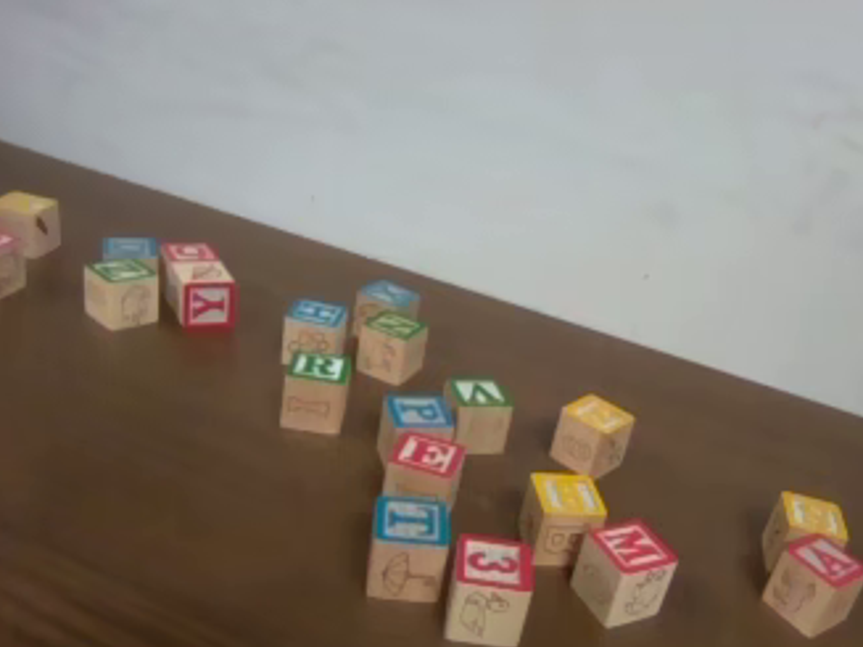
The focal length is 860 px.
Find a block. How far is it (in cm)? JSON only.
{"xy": [492, 590], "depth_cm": 32.7}
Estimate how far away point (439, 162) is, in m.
0.622
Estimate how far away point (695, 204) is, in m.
0.580
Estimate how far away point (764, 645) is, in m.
0.376
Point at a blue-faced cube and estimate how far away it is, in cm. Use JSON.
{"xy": [315, 320], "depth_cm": 48.6}
